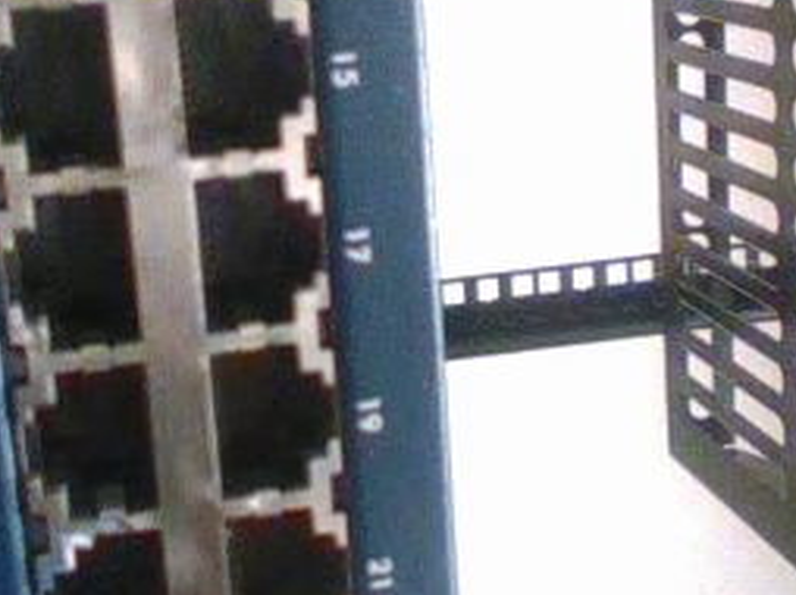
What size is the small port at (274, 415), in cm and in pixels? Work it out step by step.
Physical span ≈ 1.2 cm
Opposite edges: (266, 349), (283, 486)
Apparent span = sqrt((283 - 266)^2 + (486 - 349)^2) = 138 px
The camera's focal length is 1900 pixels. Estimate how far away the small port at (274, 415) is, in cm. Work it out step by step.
Distance = focal length * physical span / apparent span = 1900 * 1.2 / 138 = 16.5 cm
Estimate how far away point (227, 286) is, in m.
0.151
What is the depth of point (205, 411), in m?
0.153
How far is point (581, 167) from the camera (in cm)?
91.2
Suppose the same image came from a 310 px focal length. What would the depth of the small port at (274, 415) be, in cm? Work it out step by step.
Distance = focal length * physical span / apparent span = 310 * 1.2 / 138 = 2.7 cm
